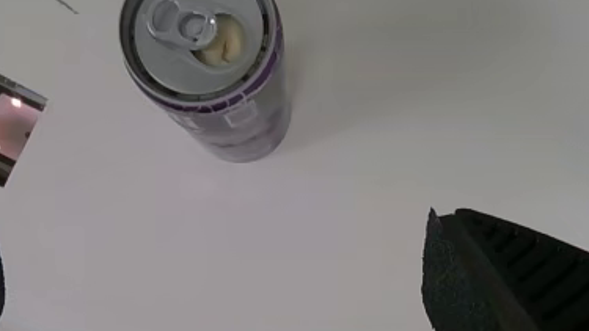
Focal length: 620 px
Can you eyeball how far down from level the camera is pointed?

83°.

